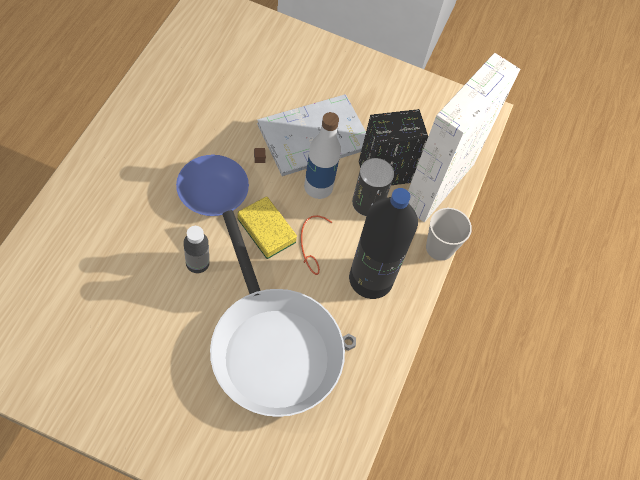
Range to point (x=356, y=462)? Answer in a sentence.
It's 4.5 feet away.
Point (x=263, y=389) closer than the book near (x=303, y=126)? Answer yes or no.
yes
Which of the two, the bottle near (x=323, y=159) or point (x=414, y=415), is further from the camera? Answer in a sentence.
Point (x=414, y=415) is more distant.
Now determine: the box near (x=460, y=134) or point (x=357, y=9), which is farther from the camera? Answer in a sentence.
Point (x=357, y=9) is further away.
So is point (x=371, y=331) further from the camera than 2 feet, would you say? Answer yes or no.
yes
